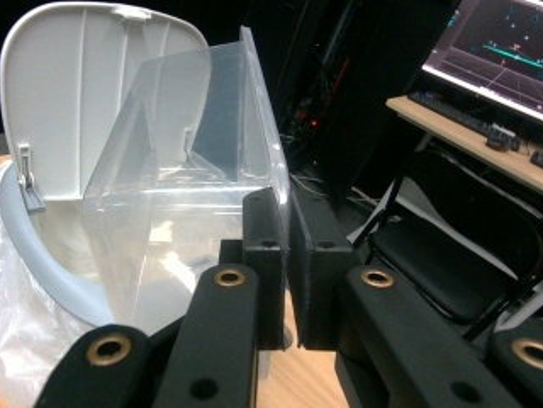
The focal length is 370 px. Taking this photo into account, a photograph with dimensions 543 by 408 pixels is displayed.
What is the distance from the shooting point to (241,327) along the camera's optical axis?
0.192ft

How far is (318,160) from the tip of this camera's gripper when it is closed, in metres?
2.27

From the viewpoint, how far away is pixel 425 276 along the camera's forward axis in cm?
110.8

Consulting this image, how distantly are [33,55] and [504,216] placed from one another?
964mm

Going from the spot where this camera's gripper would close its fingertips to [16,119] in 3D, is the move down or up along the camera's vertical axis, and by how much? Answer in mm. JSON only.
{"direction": "up", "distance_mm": 63}

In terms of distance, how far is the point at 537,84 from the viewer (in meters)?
1.43

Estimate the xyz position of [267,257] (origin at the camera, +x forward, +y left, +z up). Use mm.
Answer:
(78, 1, -11)

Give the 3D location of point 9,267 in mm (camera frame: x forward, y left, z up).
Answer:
(233, 175, -43)

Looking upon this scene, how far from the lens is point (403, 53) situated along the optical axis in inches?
63.61

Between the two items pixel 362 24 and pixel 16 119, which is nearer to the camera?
pixel 16 119

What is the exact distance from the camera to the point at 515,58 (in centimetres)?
143.3

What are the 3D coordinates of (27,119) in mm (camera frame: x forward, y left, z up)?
(239, 166, 57)

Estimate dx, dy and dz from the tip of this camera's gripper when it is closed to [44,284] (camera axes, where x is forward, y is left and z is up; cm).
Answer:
(8.7, 12.9, -4.0)

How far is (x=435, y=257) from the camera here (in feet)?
3.97

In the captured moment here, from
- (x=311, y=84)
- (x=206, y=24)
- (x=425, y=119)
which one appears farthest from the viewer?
(x=311, y=84)

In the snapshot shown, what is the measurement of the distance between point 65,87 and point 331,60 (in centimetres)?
201.0

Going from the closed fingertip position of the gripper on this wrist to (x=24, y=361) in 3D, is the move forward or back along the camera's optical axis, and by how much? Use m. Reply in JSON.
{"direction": "forward", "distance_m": 0.102}

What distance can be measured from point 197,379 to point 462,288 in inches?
48.86

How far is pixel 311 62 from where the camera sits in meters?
2.02

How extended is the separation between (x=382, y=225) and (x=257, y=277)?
126.2cm

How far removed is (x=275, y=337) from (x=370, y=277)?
2.6 cm

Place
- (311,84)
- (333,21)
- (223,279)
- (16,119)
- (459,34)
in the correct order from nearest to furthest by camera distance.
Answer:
(223,279) → (16,119) → (459,34) → (333,21) → (311,84)

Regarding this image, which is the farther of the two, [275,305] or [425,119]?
[425,119]

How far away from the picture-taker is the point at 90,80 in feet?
0.85

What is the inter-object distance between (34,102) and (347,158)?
185.1 centimetres

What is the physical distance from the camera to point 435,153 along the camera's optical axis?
0.98 metres

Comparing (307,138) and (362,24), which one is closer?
(362,24)
